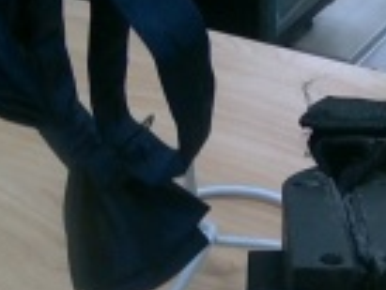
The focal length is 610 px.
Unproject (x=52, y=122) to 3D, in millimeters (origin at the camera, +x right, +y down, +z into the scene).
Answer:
(-43, -7, 202)

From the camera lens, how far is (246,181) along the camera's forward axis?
38.7 cm

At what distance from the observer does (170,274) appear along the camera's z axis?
0.719 feet

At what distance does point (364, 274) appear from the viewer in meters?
0.08

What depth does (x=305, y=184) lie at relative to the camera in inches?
4.36

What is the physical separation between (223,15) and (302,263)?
1.56 metres

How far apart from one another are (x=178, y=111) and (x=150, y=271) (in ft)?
0.23

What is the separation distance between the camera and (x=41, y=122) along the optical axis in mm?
203

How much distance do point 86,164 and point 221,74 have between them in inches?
12.43

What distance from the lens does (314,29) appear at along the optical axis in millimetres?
2049

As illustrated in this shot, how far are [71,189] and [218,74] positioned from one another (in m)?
0.31

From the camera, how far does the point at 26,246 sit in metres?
0.36

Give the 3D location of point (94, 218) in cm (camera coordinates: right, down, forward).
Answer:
(-3.1, 2.4, 20.3)

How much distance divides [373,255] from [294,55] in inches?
18.10

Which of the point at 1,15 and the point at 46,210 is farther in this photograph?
the point at 46,210

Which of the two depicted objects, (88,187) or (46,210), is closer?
(88,187)

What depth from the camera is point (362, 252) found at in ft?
0.28

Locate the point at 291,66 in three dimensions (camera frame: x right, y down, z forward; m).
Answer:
(0.083, -0.065, 0.508)

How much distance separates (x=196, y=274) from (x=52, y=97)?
15.9 centimetres

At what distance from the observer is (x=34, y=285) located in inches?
13.10
